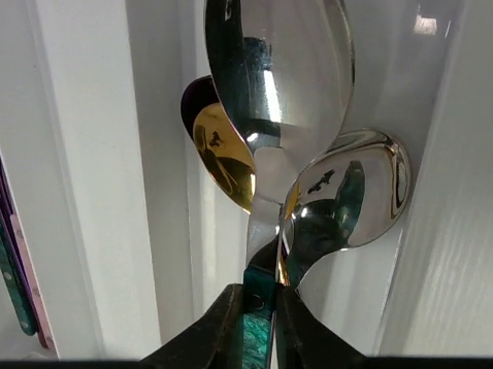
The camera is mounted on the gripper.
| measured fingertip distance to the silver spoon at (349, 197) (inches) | 1.9 |
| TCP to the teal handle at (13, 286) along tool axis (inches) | 2.8 |
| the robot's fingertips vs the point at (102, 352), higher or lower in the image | higher |
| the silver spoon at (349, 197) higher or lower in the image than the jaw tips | higher |
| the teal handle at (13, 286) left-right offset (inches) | 6.6 left |
